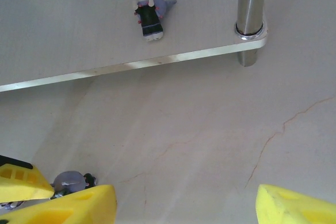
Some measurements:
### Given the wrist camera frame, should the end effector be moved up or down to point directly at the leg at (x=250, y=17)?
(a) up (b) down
a

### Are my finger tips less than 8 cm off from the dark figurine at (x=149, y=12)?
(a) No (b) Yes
a

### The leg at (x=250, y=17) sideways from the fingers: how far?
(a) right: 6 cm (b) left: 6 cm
a

